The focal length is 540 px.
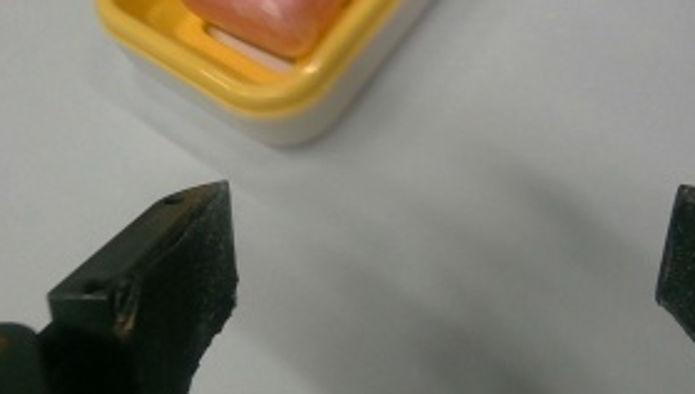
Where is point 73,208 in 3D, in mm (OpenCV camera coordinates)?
(-96, 4, 199)

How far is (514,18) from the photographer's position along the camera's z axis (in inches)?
8.20

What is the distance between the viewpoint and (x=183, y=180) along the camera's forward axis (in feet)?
0.652

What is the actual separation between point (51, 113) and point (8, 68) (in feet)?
0.102

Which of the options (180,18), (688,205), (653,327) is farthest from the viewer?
(180,18)

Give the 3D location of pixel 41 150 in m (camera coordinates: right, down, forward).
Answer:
(-0.113, -0.017, 0.210)

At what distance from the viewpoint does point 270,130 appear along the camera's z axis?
178 mm

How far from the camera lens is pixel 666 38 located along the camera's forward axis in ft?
0.648

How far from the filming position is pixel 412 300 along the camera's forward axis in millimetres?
173

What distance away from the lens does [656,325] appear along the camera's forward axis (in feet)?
0.526

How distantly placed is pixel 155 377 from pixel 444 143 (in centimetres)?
14.0

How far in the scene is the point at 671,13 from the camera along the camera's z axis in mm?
201

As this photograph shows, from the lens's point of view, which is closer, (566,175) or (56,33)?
(566,175)

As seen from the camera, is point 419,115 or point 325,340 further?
point 419,115

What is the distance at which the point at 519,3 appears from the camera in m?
0.211

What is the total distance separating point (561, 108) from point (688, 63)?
5.3 centimetres

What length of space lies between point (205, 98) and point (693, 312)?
149 millimetres

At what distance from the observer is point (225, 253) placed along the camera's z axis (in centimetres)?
9.6

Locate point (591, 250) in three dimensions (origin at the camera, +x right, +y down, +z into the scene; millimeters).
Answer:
(80, 18, 171)

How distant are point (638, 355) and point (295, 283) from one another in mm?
109

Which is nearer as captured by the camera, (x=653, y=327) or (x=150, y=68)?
(x=653, y=327)

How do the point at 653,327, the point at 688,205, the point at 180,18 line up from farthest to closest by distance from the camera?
the point at 180,18
the point at 653,327
the point at 688,205
